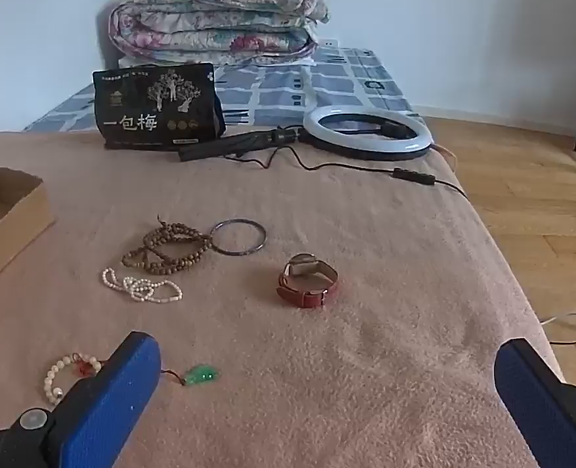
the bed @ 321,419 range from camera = 30.2 centimeters
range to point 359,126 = 83.4 centimeters
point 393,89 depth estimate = 111.9 centimeters
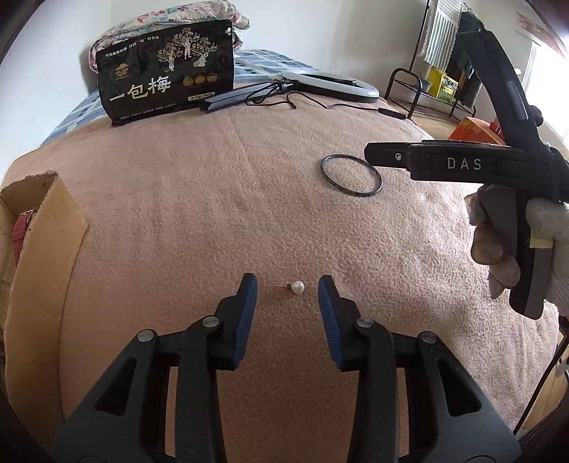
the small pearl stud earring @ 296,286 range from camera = 13.5 centimeters
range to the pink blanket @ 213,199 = 18.2 centimeters
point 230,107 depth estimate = 31.7 centimeters
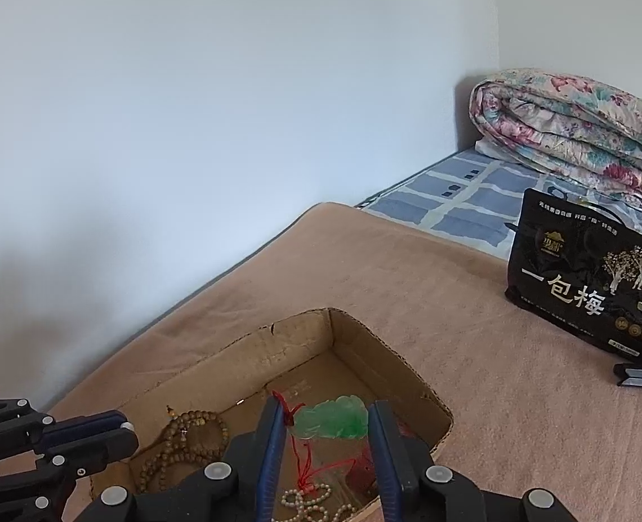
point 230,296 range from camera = 44.8 centimeters
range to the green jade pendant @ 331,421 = 11.8 centimeters
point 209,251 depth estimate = 48.1 centimeters
